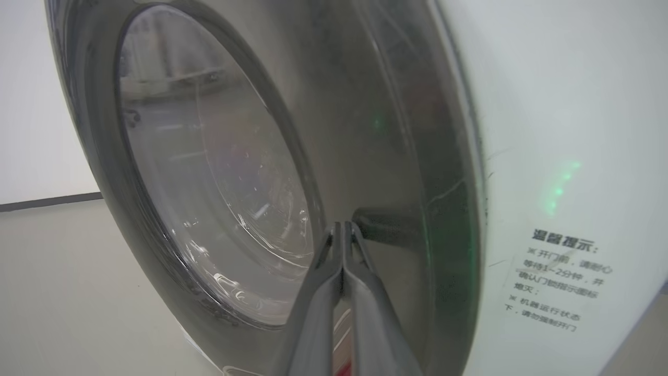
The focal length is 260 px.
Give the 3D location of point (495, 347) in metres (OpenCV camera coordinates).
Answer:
(0.096, 0.093, 0.144)

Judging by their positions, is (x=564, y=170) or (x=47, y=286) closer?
(x=564, y=170)

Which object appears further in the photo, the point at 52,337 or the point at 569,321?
the point at 52,337

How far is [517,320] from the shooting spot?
0.429ft

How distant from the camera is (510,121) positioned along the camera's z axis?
0.341ft

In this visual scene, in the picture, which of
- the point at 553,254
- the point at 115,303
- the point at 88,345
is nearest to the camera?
the point at 553,254

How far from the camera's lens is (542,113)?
0.10m

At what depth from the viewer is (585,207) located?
3.88 inches

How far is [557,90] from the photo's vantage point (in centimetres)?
9.1

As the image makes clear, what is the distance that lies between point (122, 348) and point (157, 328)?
82 mm

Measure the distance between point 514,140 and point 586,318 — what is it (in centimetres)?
9.1

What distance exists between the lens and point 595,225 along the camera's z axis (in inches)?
3.88

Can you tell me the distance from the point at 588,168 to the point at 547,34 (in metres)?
0.05

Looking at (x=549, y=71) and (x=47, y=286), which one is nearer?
(x=549, y=71)

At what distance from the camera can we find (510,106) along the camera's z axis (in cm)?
10.2

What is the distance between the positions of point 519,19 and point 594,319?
5.29 inches

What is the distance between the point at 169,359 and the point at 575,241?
791 mm

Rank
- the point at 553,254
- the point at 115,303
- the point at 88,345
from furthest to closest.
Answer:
the point at 115,303, the point at 88,345, the point at 553,254

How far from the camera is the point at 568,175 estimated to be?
3.86 inches

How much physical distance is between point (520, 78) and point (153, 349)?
2.806ft

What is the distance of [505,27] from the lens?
0.09 metres

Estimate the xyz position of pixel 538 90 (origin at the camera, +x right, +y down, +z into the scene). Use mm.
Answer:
(79, -37, 94)

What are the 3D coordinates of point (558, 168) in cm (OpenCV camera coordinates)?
(9.1, -0.8, 9.9)
